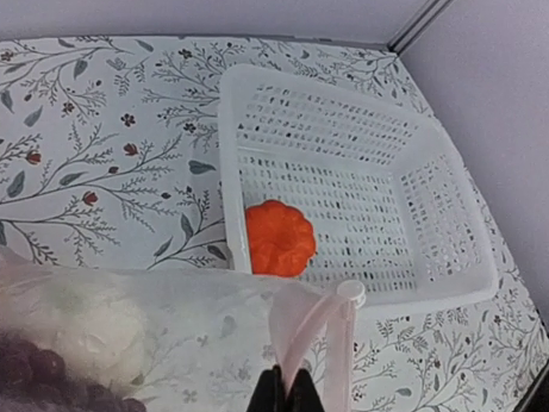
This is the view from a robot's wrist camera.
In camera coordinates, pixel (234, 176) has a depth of 33.5 cm.
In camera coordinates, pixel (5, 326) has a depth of 26.4 cm.
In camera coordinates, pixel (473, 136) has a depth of 76.0 cm.
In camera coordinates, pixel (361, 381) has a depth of 42.2 cm.
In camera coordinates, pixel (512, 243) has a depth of 73.2 cm.
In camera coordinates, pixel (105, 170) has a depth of 39.3 cm.
